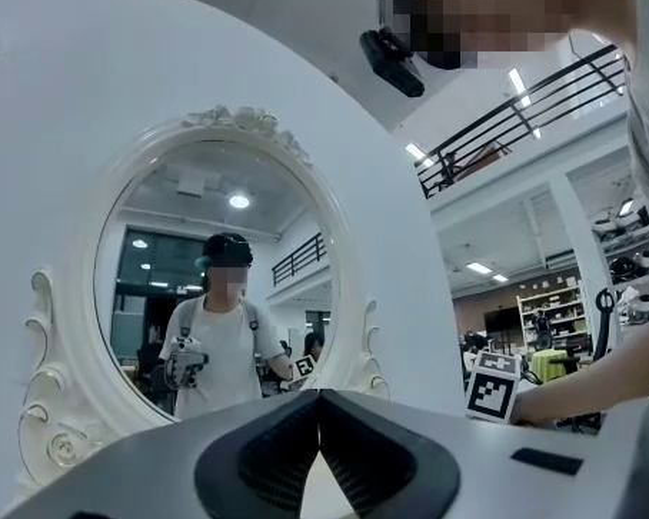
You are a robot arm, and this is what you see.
The actual distance between the surface at (249,149) and the surface at (395,359) is close to 24.1 inches.
The actual distance between the surface at (365,353) and the surface at (333,136) is close to 25.4 inches.
The actual distance between the surface at (265,412) and the surface at (399,273) is close to 23.3 inches.
From the viewpoint of this photo, the surface at (395,359) is 18.9 inches away.
The distance between the lens and the surface at (485,122) is 95.1 inches.
From the viewpoint of this photo, the surface at (365,353) is 16.8 inches away.
With the surface at (265,412) set to zero depth, the surface at (249,149) sits at 15.1 inches.
From the lens, the surface at (399,273) is about 24.1 inches away.
